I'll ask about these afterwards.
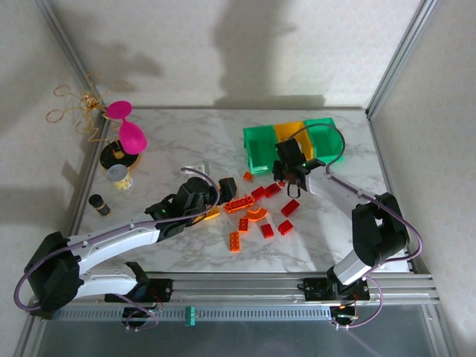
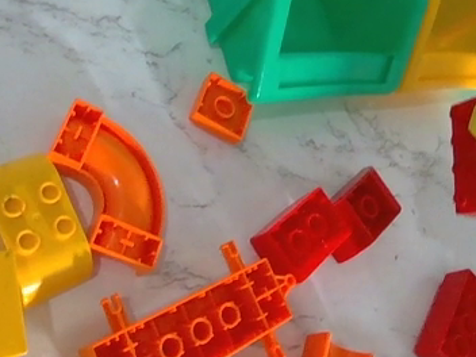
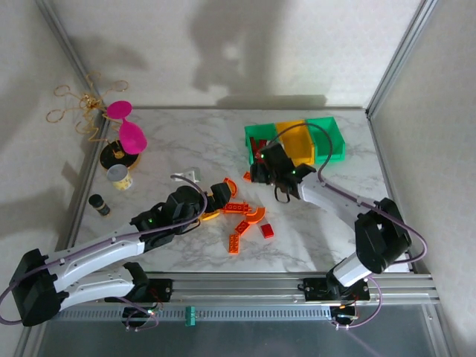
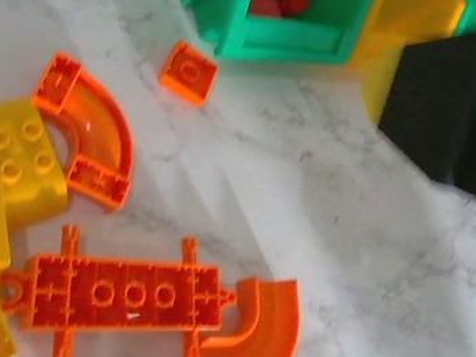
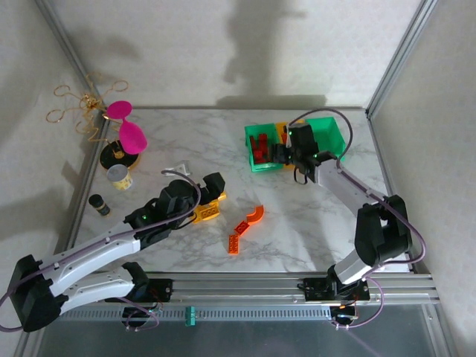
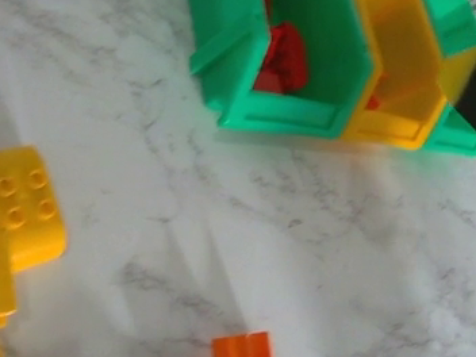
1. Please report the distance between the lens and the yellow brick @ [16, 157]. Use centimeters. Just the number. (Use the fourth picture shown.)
24
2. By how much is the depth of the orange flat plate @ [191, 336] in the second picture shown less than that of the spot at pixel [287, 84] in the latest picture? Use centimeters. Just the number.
17
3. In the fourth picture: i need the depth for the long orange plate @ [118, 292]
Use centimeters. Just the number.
25
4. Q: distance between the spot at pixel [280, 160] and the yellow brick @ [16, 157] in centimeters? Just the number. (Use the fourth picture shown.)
18
